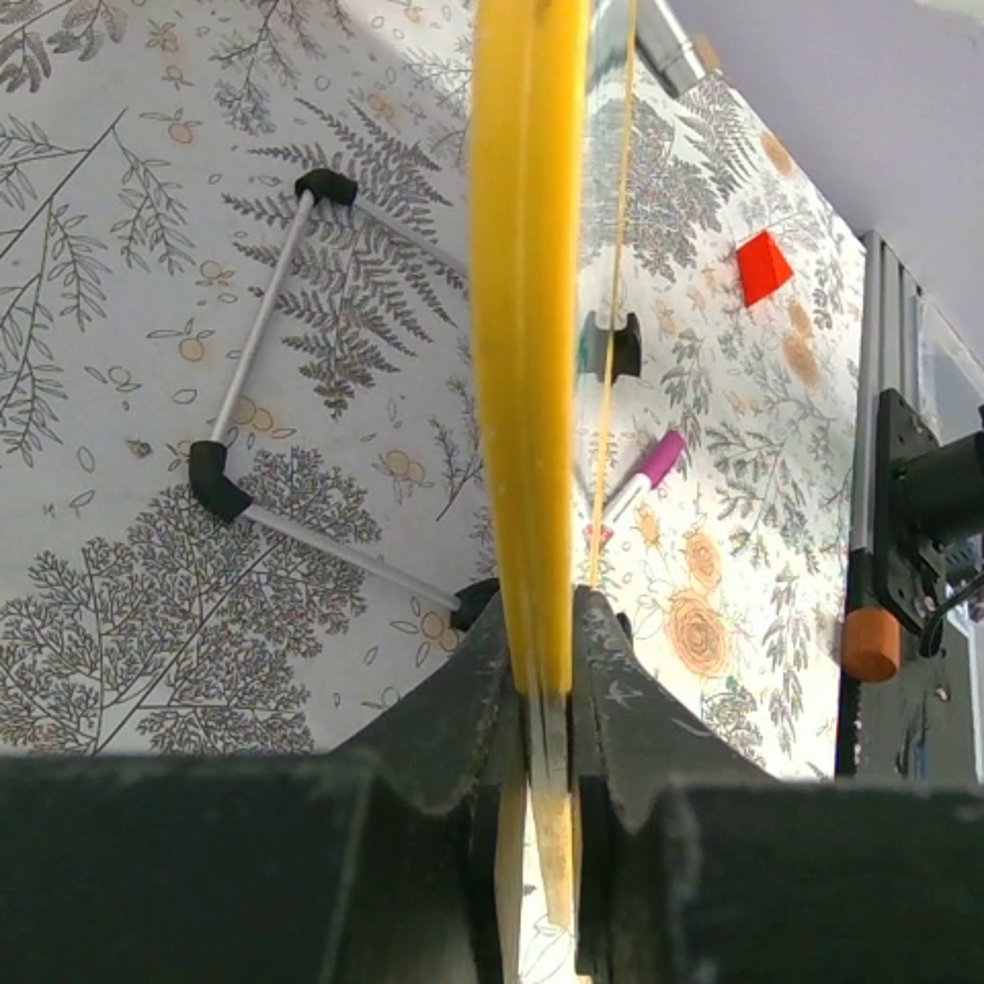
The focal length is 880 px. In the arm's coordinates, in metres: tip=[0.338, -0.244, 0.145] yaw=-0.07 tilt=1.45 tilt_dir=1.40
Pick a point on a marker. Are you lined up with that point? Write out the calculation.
Marker: at (659, 462)
Spot straight below the gripper: (224, 765)
Gap right in the picture ~ 0.175 m
Gap up in the picture ~ 0.171 m
Picture right, in the arm's axes = (cos(yaw), sin(yaw)) = (cos(-0.07), sin(-0.07)) = (0.998, -0.070)
Picture up, in the arm's axes = (-sin(yaw), cos(yaw)) = (0.070, 0.998)
Move = gap right * picture right + gap up * picture up = 0.175 * (0.998, -0.070) + 0.171 * (0.070, 0.998) = (0.187, 0.158) m
Goal = tip + move = (0.338, -0.244) + (0.187, 0.158) = (0.525, -0.086) m
Distance to move = sqrt(0.187**2 + 0.158**2) = 0.245 m
Lined up (within 0.02 m)? 0.245 >= 0.02, so no
